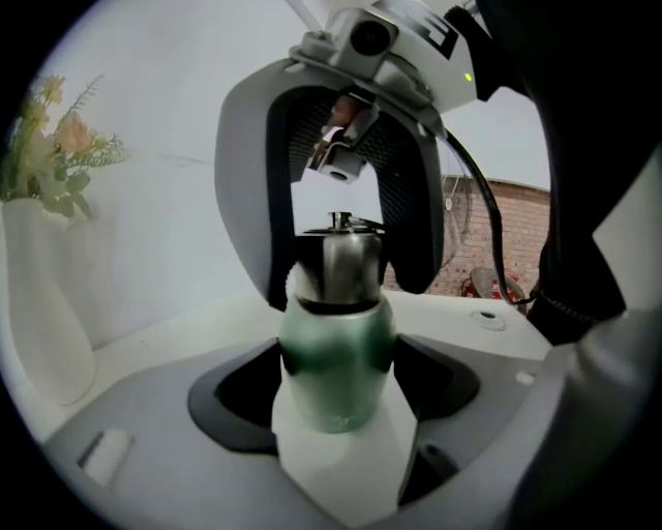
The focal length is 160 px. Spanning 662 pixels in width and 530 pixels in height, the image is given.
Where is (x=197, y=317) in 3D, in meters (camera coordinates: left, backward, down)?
(0.238, -0.216, 0.093)

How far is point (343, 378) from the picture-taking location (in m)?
0.086

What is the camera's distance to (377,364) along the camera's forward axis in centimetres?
9.2

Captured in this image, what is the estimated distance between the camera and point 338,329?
8.4 cm

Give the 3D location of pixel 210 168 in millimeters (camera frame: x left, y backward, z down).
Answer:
(254, -246, -201)

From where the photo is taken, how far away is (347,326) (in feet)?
0.275

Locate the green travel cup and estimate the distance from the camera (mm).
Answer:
[336, 347], 83 mm

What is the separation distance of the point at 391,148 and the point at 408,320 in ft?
0.726

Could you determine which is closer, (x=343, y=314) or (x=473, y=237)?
(x=343, y=314)

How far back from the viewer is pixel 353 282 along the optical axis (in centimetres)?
8.5

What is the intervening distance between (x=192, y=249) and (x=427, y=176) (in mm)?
364

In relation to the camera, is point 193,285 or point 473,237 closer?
point 193,285

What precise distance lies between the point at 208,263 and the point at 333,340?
325 mm

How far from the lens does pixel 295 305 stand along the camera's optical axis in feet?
0.309

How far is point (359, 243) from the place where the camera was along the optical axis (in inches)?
3.18

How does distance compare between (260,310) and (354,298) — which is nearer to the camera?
(354,298)

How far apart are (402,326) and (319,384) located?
0.517 ft

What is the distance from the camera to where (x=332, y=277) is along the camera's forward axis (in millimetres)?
84
